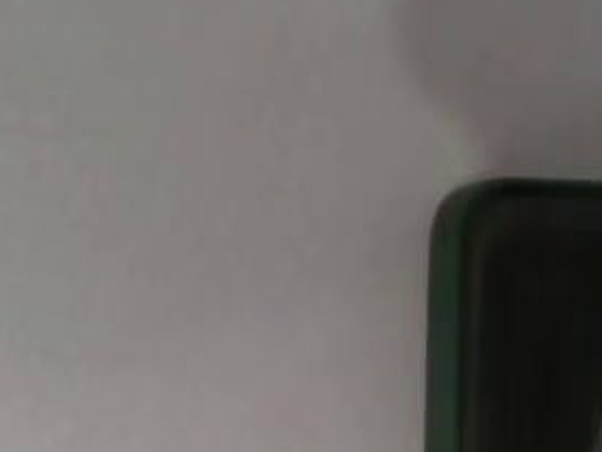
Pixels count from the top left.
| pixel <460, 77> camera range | 23 centimetres |
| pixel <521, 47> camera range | 23 centimetres |
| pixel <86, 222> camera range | 22 centimetres |
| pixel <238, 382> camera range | 22 centimetres |
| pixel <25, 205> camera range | 22 centimetres |
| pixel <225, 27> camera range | 22 centimetres |
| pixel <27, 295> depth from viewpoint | 22 centimetres |
